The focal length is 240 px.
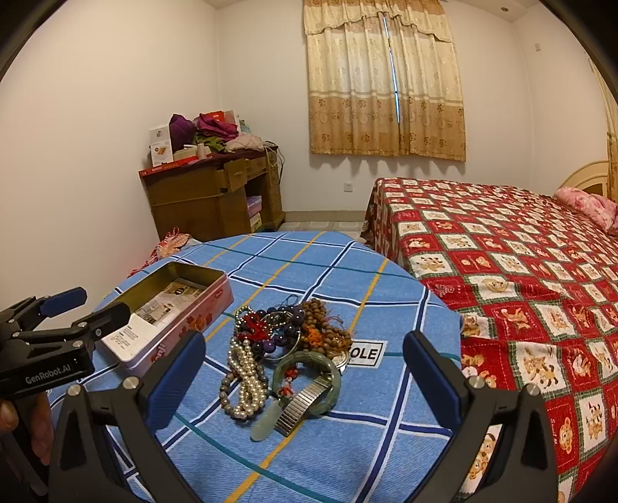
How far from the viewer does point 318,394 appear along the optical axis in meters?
0.182

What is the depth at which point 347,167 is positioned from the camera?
2077 mm

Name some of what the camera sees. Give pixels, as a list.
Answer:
- green bangle [309,381]
- metal watch band [303,404]

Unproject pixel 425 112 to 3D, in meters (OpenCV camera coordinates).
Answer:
(1.087, -1.331, 1.564)

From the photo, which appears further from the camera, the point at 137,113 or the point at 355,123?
the point at 355,123

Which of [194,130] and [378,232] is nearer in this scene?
[378,232]

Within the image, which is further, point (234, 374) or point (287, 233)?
point (287, 233)

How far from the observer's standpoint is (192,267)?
0.366m

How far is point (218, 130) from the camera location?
1404mm

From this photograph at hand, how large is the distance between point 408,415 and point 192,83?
234.9cm

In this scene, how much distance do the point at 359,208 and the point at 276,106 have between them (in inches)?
51.08

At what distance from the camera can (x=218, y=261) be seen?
45.2 cm

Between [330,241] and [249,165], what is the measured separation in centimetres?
133.6

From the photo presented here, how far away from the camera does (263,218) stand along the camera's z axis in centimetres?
210.5

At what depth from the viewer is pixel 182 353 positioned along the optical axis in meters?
0.081

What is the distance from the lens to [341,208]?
2296mm

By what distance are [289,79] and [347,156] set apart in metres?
0.945

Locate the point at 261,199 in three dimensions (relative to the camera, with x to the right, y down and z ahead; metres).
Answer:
(-0.324, -0.518, 1.838)
